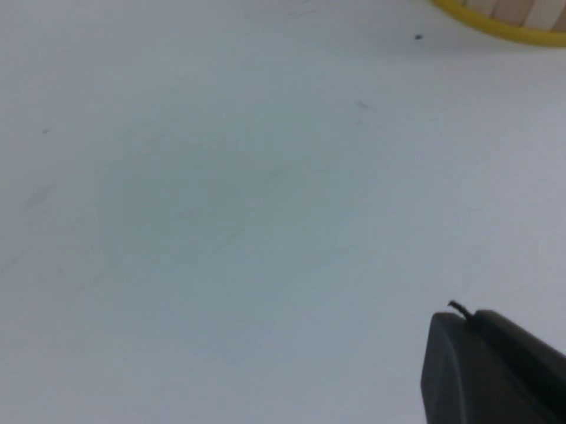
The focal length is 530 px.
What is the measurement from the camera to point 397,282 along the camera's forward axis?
32.1 cm

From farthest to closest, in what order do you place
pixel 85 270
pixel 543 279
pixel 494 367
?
pixel 85 270 > pixel 543 279 > pixel 494 367

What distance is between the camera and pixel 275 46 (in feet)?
1.23

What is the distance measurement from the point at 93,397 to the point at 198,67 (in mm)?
232

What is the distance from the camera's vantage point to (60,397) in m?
0.33

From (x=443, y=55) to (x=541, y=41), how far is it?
5.9 centimetres

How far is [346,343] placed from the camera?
315 mm

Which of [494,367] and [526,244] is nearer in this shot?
[494,367]

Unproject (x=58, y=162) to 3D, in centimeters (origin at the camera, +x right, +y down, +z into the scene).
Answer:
(-15.9, -3.5, 37.3)

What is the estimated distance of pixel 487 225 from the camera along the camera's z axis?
324 millimetres

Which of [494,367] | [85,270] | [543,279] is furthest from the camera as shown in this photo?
[85,270]

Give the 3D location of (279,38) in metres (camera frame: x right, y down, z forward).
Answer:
(-0.003, -0.122, 0.377)

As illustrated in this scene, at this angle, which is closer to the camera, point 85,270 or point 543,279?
point 543,279

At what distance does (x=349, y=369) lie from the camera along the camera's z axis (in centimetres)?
31.1

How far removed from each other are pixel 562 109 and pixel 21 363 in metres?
0.38

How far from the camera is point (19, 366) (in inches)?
13.26

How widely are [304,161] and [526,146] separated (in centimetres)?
13.5

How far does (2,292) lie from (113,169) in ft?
0.37

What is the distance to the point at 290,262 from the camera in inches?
13.10

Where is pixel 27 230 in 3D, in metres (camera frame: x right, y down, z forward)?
(-0.177, 0.013, 0.362)

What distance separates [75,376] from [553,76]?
0.35 metres

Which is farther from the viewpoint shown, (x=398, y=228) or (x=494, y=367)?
(x=398, y=228)

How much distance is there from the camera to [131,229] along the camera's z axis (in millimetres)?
352
